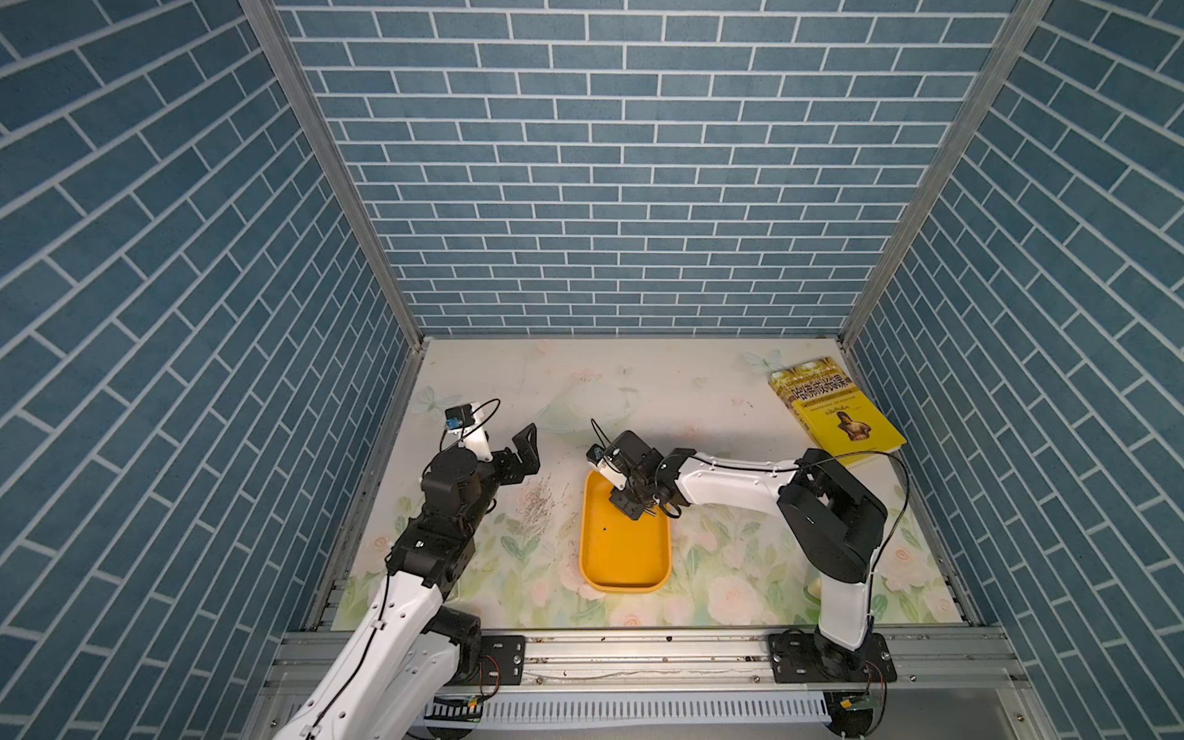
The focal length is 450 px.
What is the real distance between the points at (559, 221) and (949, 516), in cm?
101.5
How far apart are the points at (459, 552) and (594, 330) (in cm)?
79.5
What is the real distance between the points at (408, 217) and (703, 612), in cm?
100.4
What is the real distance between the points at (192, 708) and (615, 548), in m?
0.627
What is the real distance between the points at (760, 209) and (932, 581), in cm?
80.5
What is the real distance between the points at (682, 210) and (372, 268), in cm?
72.6
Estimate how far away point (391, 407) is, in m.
1.141
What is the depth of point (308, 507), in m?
0.836
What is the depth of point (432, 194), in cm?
95.7
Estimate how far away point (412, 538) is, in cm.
56.2
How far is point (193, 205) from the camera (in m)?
0.603
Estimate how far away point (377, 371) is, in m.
1.091
